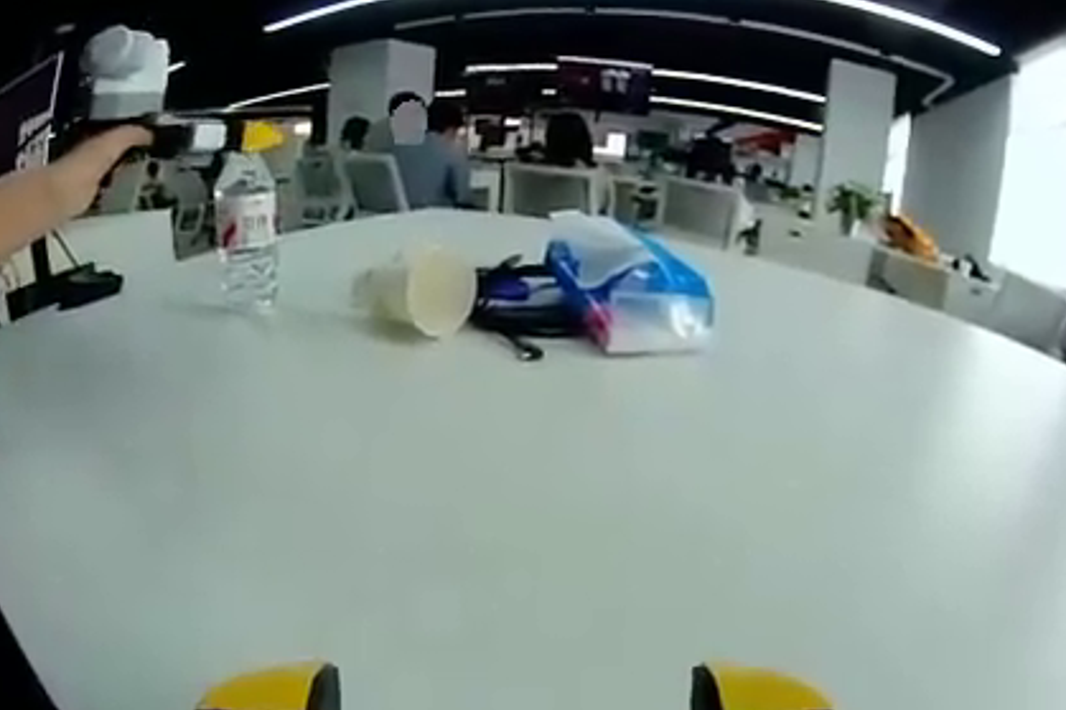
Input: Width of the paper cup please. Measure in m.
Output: 0.089 m
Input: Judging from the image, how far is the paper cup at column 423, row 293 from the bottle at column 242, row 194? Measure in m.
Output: 0.216 m
